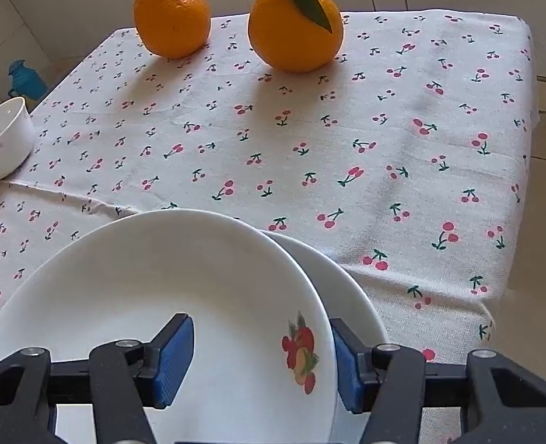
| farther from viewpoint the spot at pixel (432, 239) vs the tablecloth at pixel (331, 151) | the tablecloth at pixel (331, 151) |
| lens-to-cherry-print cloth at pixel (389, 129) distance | 28 centimetres |
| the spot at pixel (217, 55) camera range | 43 centimetres |
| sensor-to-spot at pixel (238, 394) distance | 15 centimetres |
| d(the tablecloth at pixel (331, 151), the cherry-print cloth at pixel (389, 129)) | 4 centimetres |
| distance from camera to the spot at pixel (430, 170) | 25 centimetres |
